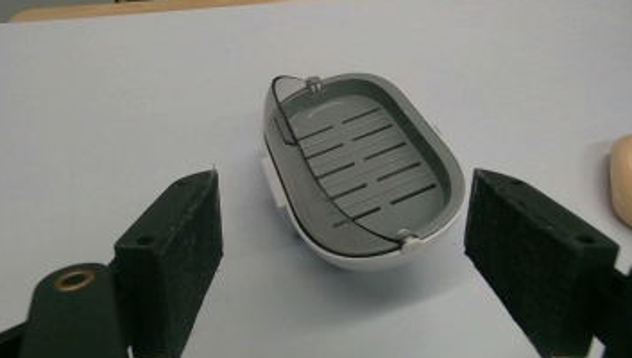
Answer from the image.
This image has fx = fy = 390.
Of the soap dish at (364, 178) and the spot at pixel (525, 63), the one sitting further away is the spot at pixel (525, 63).
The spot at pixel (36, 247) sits 8.0 in from the camera.
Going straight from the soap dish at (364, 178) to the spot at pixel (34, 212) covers 7.5 in.
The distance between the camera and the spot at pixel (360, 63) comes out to 14.0 in.
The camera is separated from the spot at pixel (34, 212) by 8.6 in.
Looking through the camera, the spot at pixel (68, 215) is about 8.6 in away.
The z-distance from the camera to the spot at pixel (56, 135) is 10.3 in.
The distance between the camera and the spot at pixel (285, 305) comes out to 7.7 in.
